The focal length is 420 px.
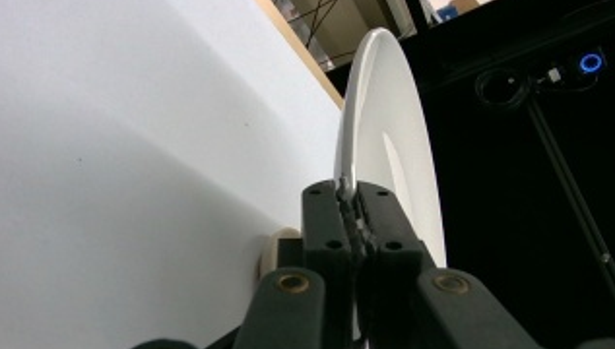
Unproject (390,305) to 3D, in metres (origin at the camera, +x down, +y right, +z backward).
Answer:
(0.026, 0.017, -0.083)

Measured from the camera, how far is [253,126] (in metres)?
0.31

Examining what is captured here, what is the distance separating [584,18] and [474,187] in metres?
0.57

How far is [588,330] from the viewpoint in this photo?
3.483 ft

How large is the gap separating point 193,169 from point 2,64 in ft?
0.32

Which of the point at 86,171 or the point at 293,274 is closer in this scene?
the point at 293,274

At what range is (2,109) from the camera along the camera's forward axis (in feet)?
0.47

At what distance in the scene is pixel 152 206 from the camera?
191 mm

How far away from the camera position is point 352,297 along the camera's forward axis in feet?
0.28

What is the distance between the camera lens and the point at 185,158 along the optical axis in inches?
8.88

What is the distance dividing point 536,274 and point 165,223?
122.9cm

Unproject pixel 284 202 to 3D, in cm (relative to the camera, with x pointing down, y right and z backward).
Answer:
(2.1, -1.7, -31.6)

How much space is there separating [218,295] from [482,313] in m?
0.17

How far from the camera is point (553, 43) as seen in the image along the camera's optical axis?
1216mm

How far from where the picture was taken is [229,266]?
0.23 meters

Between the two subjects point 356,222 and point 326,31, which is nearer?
point 356,222

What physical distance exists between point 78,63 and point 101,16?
36 millimetres

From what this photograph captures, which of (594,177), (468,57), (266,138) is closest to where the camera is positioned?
(266,138)

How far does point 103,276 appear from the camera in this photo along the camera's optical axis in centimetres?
15.7

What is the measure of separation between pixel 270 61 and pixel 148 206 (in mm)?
229

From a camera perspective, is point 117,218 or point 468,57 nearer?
point 117,218

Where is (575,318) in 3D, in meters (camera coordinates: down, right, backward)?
(0.381, 0.705, -1.084)

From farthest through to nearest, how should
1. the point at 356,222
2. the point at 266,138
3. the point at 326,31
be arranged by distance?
the point at 326,31 > the point at 266,138 > the point at 356,222
